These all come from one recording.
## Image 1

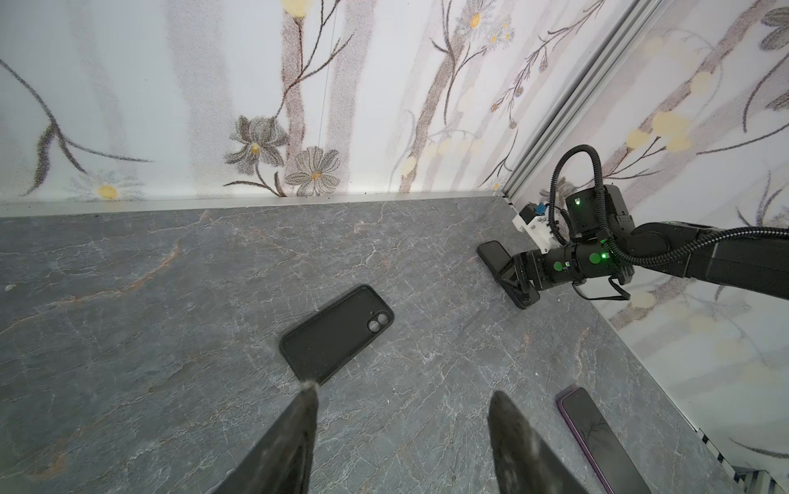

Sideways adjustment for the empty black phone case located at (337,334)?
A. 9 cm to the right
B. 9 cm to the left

B. 9 cm to the left

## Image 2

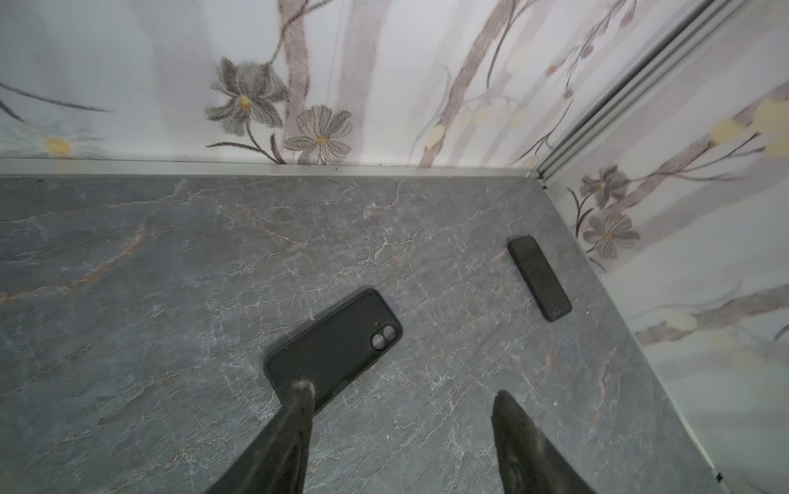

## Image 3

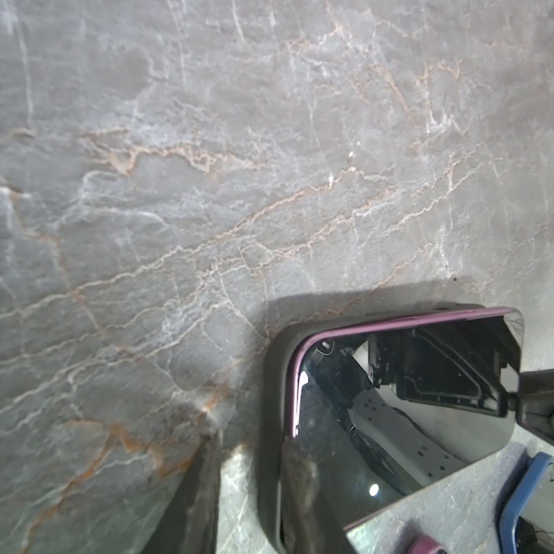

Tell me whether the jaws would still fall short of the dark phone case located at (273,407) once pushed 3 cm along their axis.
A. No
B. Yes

A. No

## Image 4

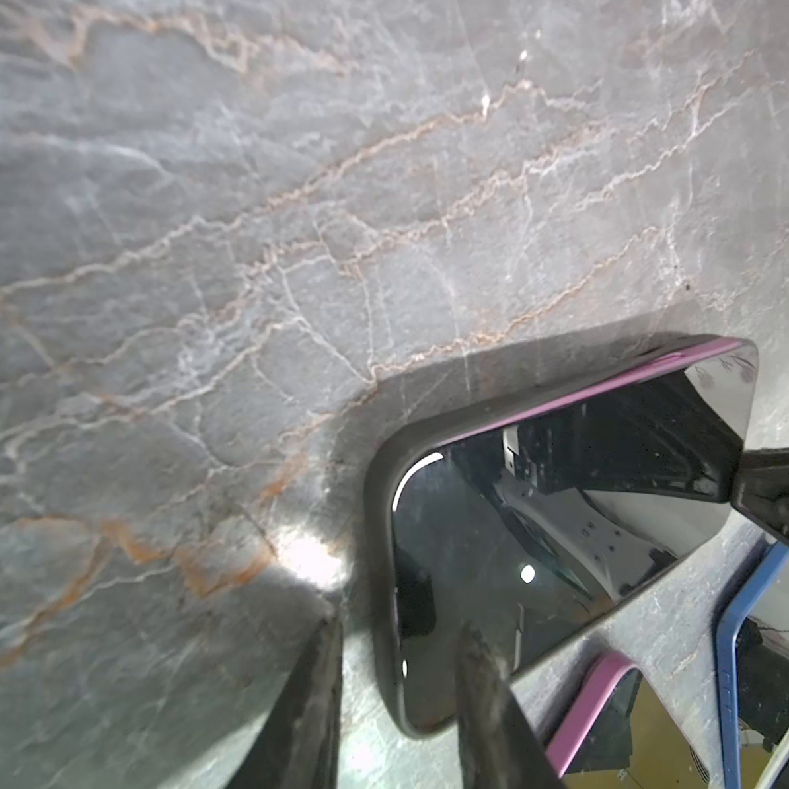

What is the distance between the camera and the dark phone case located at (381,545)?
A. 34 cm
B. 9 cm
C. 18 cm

B. 9 cm

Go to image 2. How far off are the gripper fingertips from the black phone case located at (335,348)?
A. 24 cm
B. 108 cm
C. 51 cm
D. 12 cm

A. 24 cm

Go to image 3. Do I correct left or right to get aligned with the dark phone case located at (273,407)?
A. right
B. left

A. right

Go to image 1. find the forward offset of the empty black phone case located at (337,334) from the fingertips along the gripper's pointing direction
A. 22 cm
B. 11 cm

A. 22 cm

